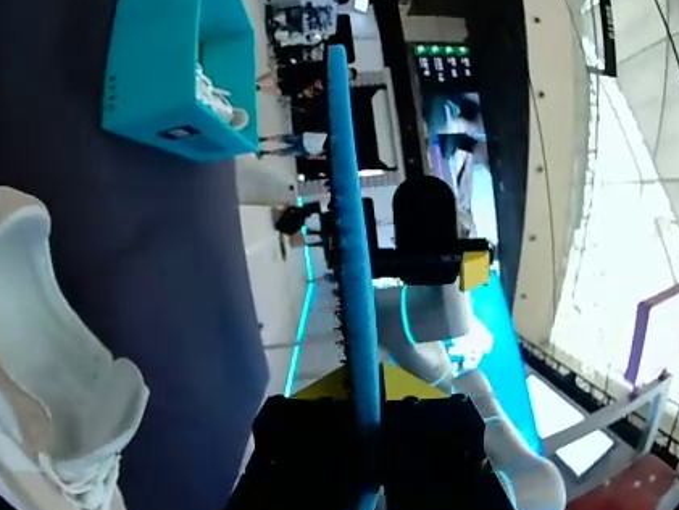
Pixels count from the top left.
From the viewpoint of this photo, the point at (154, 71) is 316 mm away.
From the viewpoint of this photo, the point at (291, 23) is 5856 mm away.
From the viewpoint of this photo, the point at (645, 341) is 1470 mm away.
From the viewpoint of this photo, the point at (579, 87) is 4182 mm away.
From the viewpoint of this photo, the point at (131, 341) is 370 mm away.
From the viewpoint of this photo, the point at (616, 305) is 3850 mm away.
